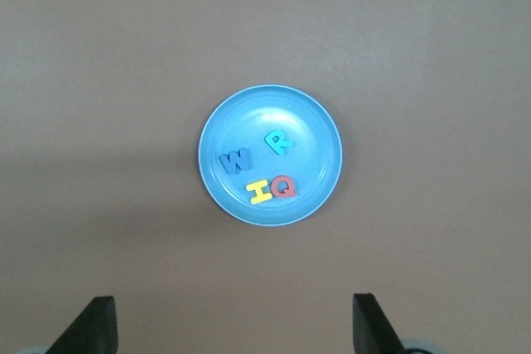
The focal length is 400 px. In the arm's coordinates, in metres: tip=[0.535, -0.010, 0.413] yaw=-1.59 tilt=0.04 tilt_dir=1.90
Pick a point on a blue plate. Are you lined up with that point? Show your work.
Blue plate: at (270, 155)
Spot straight below the gripper: (263, 158)
Gap right in the picture ≈ 0.011 m
Gap up in the picture ≈ 0.004 m
Picture right, in the arm's axes = (cos(yaw), sin(yaw)) = (cos(-1.59), sin(-1.59)) = (-0.019, -1.000)
Picture up, in the arm's axes = (-sin(yaw), cos(yaw)) = (1.000, -0.019)
Move = gap right × picture right + gap up × picture up = 0.011 × (-0.019, -1.000) + 0.004 × (1.000, -0.019) = (0.004, -0.011) m
New position = tip + move = (0.535, -0.010) + (0.004, -0.011) = (0.539, -0.021) m
Distance to move = √(0.004² + (-0.011)²) = 0.012 m
Lined up (within 0.02 m)? 0.012 < 0.02, so yes
